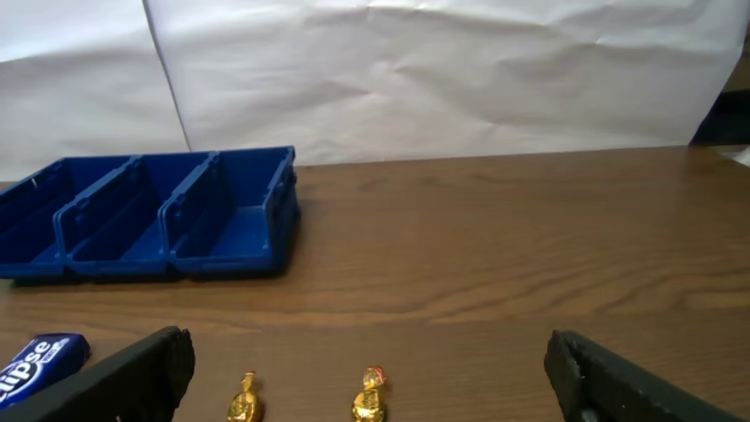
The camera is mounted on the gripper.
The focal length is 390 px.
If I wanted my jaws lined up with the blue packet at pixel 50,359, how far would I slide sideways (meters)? 0.240 meters to the left.
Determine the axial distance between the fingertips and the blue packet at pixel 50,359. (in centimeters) Still 11.9 centimeters.
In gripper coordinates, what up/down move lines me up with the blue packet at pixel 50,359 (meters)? Move 0.153 meters down.
